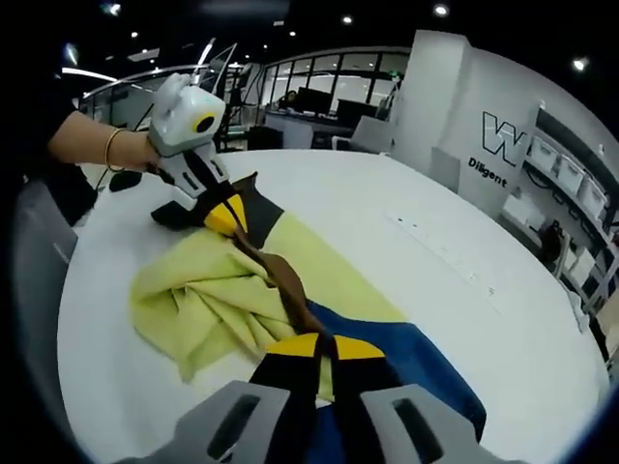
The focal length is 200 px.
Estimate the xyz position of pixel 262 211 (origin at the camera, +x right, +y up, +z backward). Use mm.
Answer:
(-87, 46, -287)

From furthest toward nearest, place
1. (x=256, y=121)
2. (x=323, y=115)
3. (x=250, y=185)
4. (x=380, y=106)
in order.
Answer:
(x=256, y=121) → (x=323, y=115) → (x=380, y=106) → (x=250, y=185)

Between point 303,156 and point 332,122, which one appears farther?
point 332,122

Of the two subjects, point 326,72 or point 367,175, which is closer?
point 367,175

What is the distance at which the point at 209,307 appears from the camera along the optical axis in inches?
5.38

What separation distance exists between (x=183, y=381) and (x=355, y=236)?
28.0 centimetres

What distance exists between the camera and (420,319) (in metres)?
0.20

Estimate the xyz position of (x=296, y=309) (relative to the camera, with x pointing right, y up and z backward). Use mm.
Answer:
(-18, -48, -139)

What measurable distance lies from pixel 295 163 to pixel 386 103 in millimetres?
2206

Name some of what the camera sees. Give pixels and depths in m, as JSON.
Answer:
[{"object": "table", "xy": [464, 289], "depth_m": 0.253}]

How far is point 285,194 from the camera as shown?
1.197 feet

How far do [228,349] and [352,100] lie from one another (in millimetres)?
4137

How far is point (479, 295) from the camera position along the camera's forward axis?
0.25 m

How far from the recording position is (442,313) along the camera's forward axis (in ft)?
0.69

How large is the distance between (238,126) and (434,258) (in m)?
4.32

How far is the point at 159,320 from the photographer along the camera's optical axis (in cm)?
12.9

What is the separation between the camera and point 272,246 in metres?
0.23

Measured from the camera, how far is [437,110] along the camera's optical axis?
5.476ft
